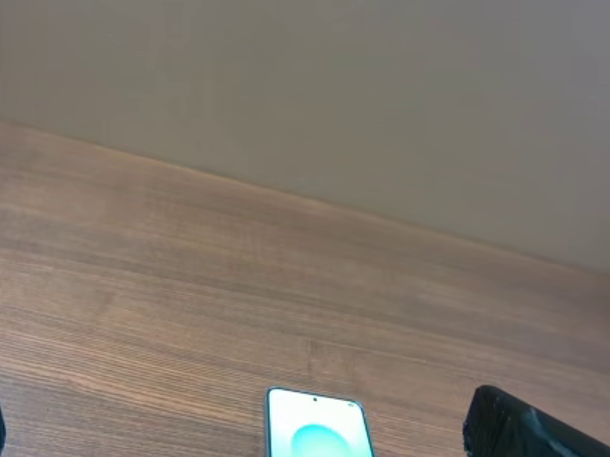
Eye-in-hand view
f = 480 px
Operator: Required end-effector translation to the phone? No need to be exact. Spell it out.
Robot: Right: two inches, down: seven inches, forward: five inches
